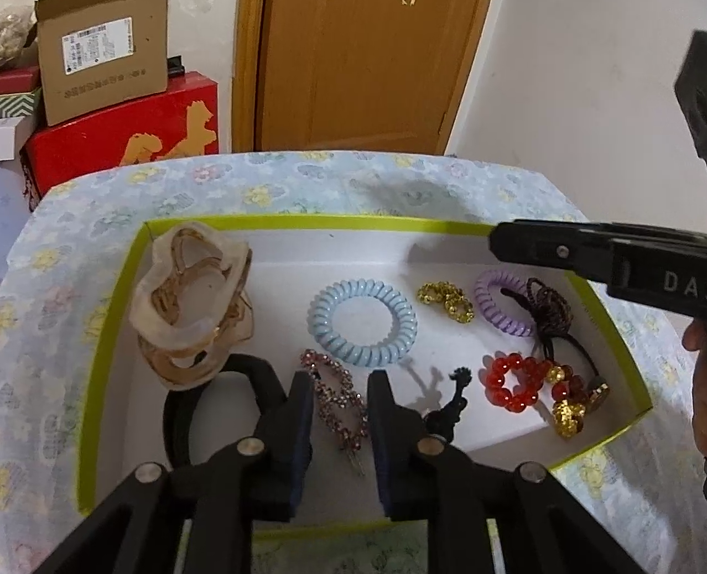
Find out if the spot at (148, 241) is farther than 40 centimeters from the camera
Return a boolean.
False

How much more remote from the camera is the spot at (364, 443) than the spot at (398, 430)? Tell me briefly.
Something like 4.8 centimeters.

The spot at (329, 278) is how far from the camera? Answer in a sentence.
The depth is 19.7 centimeters.

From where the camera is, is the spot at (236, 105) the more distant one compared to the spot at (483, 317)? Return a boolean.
True

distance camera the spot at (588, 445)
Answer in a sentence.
It's 14.5 centimeters away.

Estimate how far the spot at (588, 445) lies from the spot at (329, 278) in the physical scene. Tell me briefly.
18.5 centimeters

